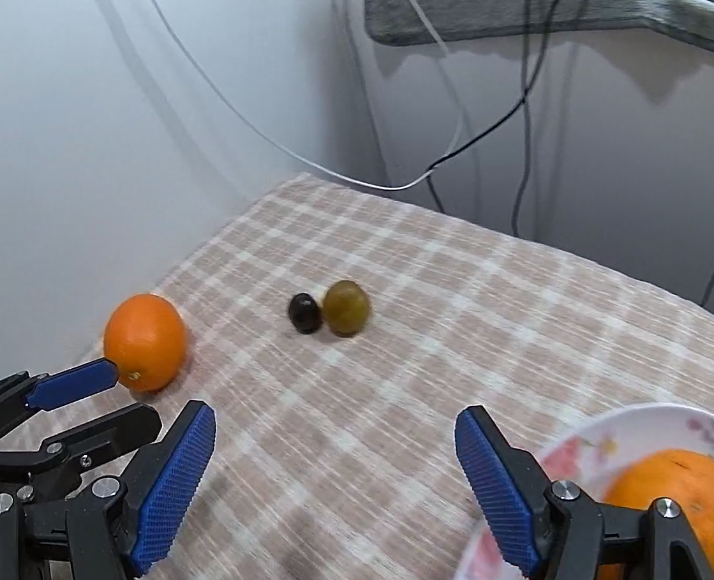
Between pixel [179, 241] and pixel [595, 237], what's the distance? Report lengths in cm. Roughly 46.5 centimeters
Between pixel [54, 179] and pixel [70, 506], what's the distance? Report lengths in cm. Roughly 31.6 centimeters
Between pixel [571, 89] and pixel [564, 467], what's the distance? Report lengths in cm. Roughly 34.3 centimeters
